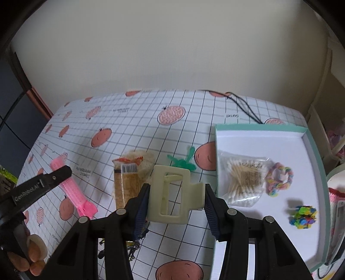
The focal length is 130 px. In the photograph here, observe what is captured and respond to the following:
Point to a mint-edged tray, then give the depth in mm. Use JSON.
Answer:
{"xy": [259, 134], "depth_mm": 223}

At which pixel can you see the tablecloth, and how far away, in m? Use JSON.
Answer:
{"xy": [133, 121], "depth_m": 0.327}

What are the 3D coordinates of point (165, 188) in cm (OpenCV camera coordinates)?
(-0.8, 3.2, 11.2)

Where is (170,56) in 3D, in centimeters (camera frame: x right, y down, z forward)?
(-1.3, -30.1, 34.1)

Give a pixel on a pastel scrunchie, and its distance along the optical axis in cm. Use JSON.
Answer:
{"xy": [279, 178], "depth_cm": 15.1}

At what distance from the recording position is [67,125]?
0.427 meters

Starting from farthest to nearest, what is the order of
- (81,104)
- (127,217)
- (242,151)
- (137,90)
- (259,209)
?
(81,104)
(137,90)
(242,151)
(259,209)
(127,217)

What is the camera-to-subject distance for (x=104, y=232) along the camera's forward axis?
0.203 feet

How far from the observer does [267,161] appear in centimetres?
19.1

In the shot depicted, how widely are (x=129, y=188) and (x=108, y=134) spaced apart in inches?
8.19

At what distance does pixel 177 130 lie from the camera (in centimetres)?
28.0

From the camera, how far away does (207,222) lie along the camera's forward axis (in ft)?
0.566

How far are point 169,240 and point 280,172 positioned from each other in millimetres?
198

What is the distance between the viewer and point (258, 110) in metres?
0.269

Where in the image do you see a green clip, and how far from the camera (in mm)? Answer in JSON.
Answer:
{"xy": [183, 162], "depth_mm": 224}

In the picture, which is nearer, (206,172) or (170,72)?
(206,172)

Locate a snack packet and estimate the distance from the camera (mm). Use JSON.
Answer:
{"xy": [126, 181], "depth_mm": 173}

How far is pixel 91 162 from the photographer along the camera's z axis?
280mm

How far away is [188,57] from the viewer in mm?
328

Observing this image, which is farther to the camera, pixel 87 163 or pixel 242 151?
pixel 87 163

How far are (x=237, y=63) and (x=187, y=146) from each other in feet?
0.968

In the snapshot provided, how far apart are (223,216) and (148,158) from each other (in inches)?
6.73
